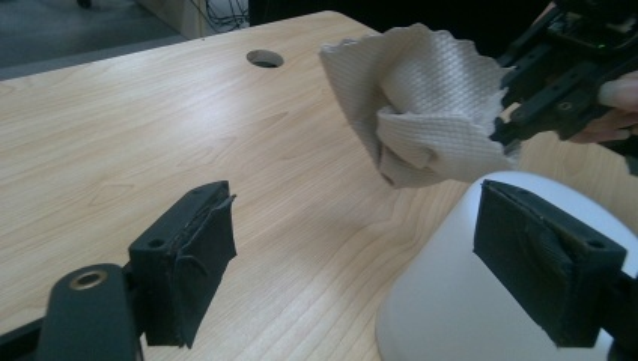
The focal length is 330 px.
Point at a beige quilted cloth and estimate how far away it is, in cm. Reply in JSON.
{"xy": [416, 83], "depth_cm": 19.5}
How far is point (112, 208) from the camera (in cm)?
23.3
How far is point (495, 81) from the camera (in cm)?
19.4
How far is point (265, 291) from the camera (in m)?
0.215
